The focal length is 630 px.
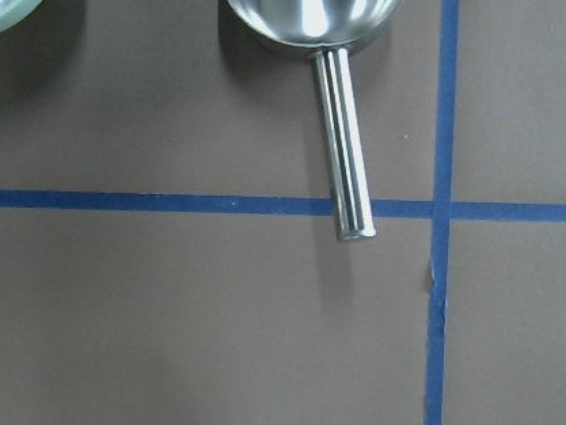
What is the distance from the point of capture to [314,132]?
359 mm

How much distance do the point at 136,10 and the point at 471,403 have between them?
0.960 ft

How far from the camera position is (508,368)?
36.0 centimetres

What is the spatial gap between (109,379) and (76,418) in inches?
1.14

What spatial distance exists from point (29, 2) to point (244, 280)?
0.589ft

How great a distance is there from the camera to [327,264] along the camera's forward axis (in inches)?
14.04

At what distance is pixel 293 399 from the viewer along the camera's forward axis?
13.87 inches

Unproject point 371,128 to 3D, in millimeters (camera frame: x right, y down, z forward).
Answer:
(50, -47, 361)

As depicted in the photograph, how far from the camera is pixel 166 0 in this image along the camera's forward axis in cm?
35.6

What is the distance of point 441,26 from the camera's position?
366 millimetres

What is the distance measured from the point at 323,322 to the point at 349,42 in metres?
0.151

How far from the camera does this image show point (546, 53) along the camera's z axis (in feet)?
1.209

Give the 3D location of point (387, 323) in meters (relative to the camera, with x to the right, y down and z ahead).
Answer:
(0.059, 0.064, 0.357)

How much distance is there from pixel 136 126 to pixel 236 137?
0.186 ft

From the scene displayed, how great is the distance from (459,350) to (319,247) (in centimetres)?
9.9

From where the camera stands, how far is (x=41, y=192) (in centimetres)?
34.8

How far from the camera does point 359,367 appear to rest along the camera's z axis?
35.5 cm

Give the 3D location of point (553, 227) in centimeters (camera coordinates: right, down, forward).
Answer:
(15.4, 0.9, 36.5)
